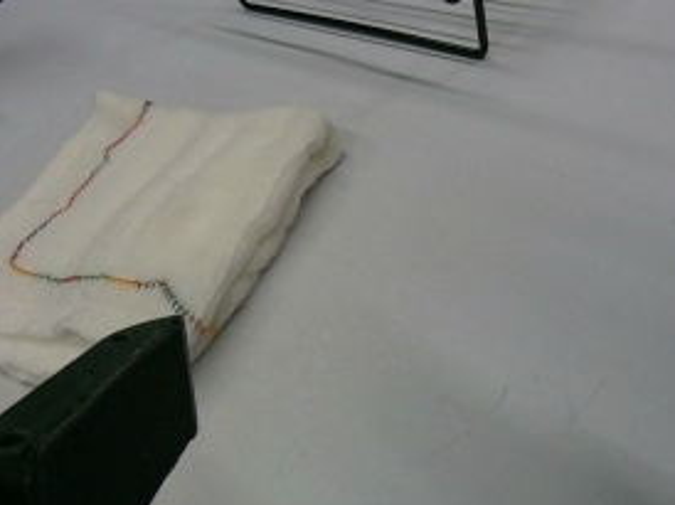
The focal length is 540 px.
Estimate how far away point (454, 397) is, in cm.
14.9
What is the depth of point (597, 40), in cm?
24.1
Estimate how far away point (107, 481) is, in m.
0.07
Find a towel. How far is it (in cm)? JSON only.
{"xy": [139, 240], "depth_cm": 19.3}
